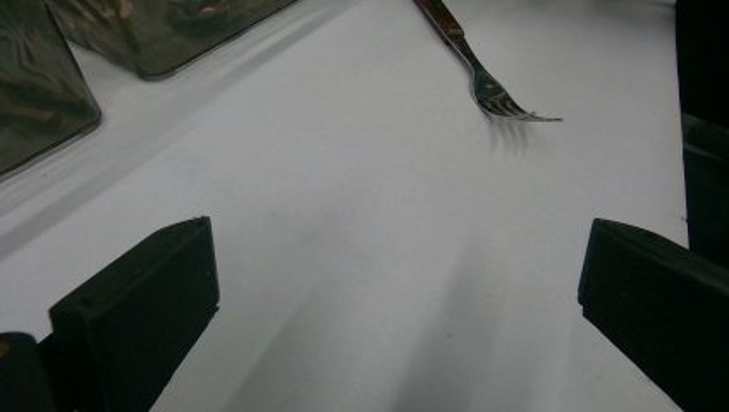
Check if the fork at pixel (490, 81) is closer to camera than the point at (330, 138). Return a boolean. false
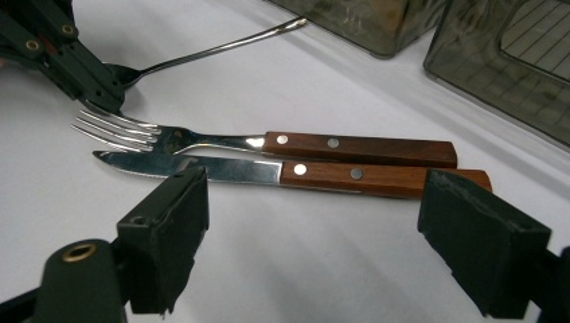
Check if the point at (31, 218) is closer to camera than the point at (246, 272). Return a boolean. false
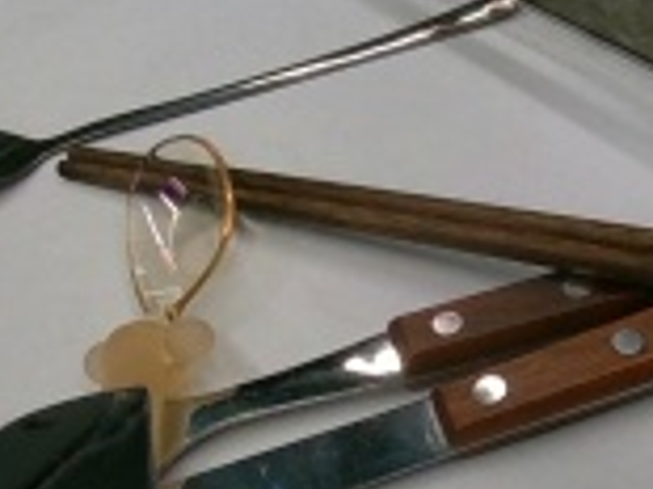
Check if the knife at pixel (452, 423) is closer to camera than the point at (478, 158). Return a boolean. true
